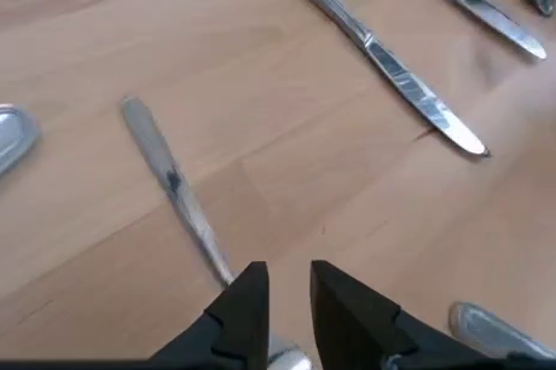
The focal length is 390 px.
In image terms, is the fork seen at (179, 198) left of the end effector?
yes
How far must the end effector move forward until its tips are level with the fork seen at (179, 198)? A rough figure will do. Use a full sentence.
The forward offset of the fork seen at (179, 198) from the gripper's fingertips along the tool axis is 6 cm.
